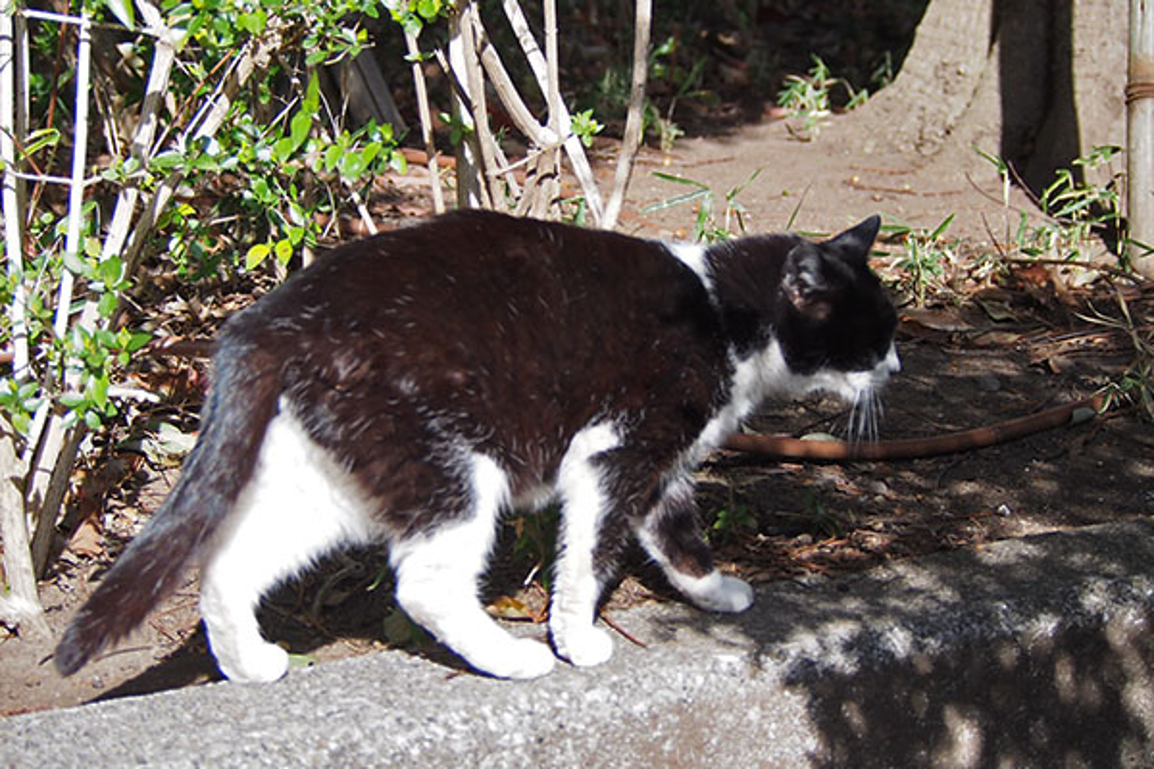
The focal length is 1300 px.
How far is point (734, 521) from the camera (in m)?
3.598
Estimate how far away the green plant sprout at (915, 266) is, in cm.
510.2
